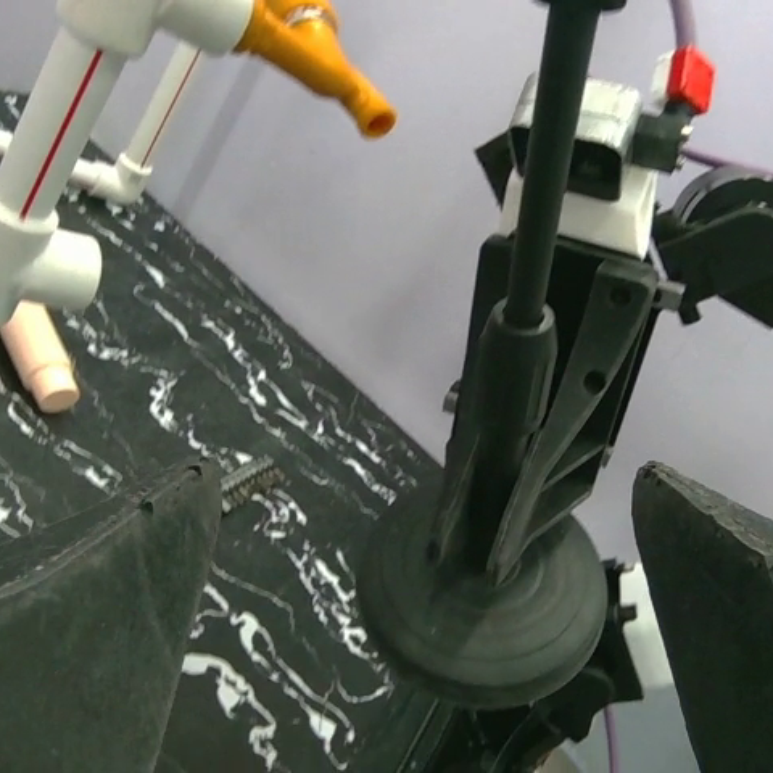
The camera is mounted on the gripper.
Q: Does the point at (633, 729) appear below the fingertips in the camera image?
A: Yes.
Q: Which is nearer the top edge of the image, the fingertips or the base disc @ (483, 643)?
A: The fingertips.
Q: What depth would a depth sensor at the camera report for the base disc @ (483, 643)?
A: 26.9 cm.
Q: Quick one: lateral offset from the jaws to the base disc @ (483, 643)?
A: Right: 2.1 cm.
